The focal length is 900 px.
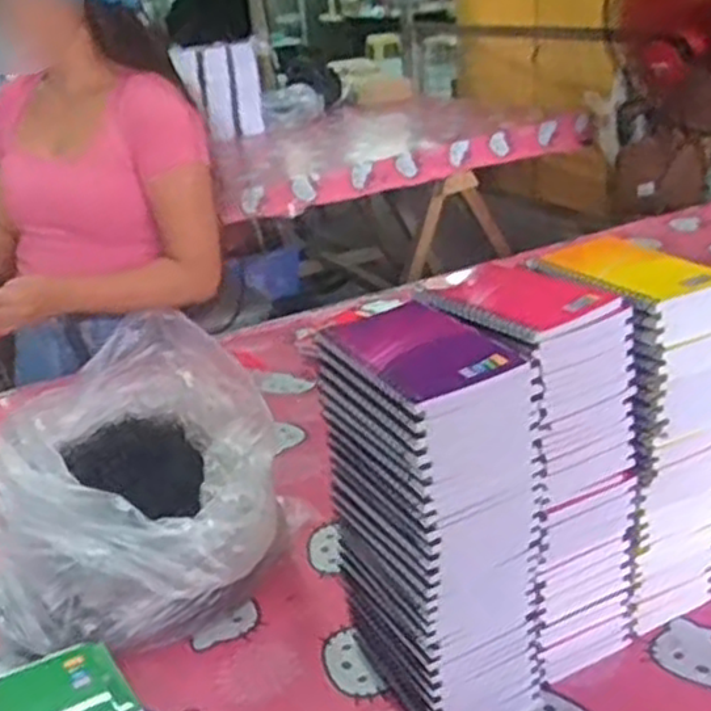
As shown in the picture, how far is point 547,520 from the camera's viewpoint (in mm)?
624

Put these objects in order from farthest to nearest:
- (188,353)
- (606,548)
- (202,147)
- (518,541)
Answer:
1. (202,147)
2. (188,353)
3. (606,548)
4. (518,541)

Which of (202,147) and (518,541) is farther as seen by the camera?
(202,147)

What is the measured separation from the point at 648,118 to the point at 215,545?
2.39m

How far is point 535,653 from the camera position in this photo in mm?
658

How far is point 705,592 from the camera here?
763 millimetres

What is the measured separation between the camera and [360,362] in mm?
561

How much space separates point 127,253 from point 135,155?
15.9 centimetres

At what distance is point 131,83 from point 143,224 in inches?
8.11

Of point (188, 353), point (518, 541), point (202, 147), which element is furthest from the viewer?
point (202, 147)

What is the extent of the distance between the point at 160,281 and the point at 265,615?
759mm

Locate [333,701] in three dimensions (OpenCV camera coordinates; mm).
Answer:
(-17, 267, 690)

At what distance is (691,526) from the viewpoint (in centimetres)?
72.8

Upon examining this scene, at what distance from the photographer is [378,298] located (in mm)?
1463

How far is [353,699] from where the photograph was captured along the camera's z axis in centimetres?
68.8

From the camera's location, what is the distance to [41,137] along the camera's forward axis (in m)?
1.39

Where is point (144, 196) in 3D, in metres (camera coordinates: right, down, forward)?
(-0.317, -0.240, 1.347)

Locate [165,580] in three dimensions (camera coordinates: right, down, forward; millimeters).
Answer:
(-135, 160, 632)

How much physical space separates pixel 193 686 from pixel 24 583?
0.534 feet

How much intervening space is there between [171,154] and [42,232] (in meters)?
0.26

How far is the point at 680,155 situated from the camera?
8.885ft

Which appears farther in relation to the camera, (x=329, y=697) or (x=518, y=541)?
(x=329, y=697)

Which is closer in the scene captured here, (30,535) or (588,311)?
(588,311)
